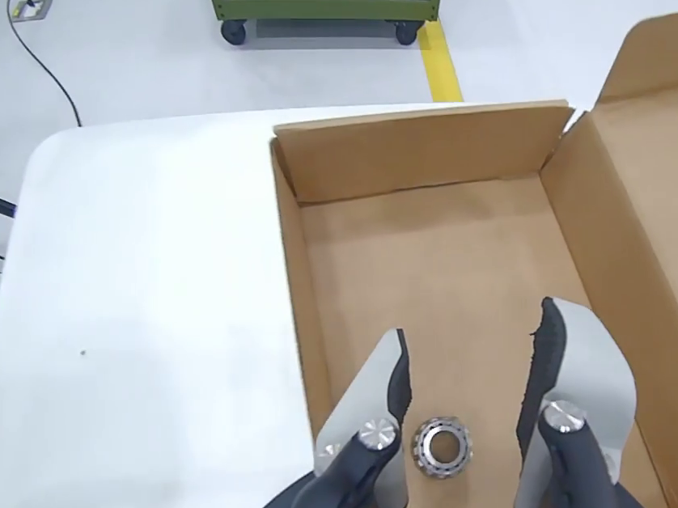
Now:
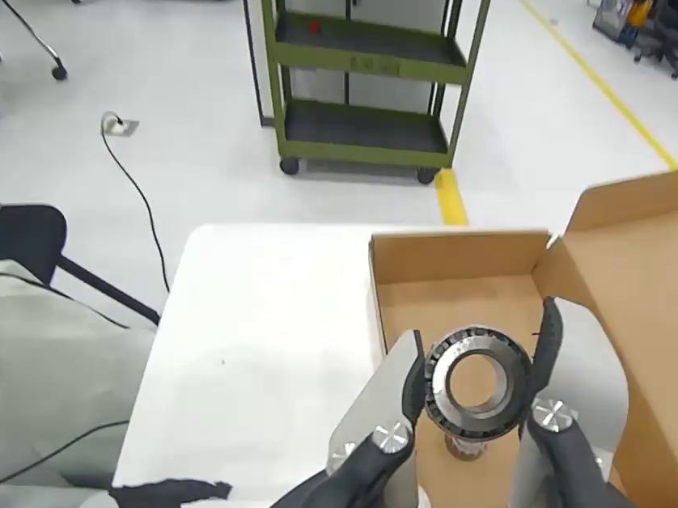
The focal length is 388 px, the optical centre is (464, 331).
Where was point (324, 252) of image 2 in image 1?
[224, 159]
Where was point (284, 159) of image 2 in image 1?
[225, 24]
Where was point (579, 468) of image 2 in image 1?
on the gripper
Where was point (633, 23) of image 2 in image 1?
out of view
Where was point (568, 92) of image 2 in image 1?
out of view
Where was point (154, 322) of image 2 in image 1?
hidden
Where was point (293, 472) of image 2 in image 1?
out of view
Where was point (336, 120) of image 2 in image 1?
out of view
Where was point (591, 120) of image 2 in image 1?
out of view
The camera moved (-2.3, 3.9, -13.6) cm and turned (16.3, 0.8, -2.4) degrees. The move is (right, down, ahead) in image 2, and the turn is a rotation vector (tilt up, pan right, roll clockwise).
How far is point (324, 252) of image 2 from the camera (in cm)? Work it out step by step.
Match in image 1: (224, 159)
Lens distortion: too large to triangulate
Depth by eye ≈ 45.8 cm
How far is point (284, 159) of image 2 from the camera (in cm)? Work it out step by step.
Match in image 1: (225, 24)
Lens distortion: too large to triangulate
Depth by eye ≈ 137.4 cm
